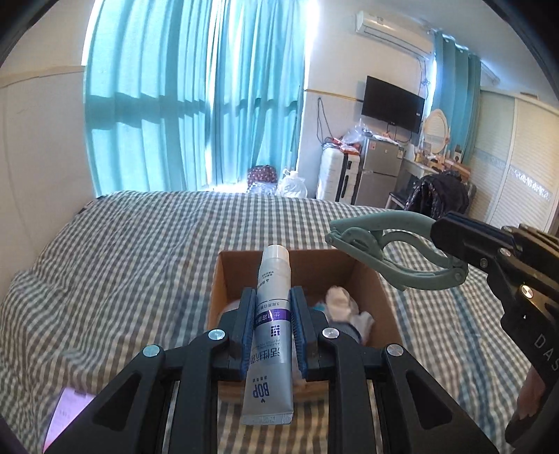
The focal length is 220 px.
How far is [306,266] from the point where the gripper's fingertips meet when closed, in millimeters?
196

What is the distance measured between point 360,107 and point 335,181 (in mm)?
873

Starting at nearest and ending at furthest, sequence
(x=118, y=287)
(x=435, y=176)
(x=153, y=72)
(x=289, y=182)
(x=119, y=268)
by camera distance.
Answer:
(x=118, y=287) < (x=119, y=268) < (x=153, y=72) < (x=435, y=176) < (x=289, y=182)

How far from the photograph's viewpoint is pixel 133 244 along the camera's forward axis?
1.387ft

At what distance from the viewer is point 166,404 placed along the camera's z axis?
0.166 feet

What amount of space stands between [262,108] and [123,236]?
1.991 metres

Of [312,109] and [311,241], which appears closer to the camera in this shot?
[311,241]

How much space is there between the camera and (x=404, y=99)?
1529 millimetres

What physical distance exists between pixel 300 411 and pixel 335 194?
1812 millimetres

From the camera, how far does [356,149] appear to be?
1647 millimetres

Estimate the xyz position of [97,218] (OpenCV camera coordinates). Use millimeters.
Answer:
(-504, -61, 472)

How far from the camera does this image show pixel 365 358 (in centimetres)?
6.6

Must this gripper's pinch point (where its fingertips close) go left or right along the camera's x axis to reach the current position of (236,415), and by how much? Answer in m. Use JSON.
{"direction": "left", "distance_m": 0.045}

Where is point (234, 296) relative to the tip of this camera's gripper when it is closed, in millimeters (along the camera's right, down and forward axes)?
(-61, 62, 221)

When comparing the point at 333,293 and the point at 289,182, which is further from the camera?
the point at 289,182

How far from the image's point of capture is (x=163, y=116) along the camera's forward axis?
1024 millimetres

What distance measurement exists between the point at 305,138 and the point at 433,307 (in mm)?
1993

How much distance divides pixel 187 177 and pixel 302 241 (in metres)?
1.423

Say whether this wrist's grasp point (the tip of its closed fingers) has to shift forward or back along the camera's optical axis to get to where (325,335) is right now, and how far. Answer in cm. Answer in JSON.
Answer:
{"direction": "back", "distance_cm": 5.4}

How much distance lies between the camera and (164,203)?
0.569m

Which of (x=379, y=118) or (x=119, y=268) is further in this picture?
(x=379, y=118)

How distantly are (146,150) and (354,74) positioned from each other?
1.950 metres

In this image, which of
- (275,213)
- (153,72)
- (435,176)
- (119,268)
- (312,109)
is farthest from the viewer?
(312,109)

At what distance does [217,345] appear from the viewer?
2.78 inches

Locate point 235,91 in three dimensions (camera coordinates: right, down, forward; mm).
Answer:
(-356, -1474, 1762)

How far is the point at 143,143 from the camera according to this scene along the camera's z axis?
35.25 inches

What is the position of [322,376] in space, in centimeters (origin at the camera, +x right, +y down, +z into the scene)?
(1.9, 5.0, 6.5)
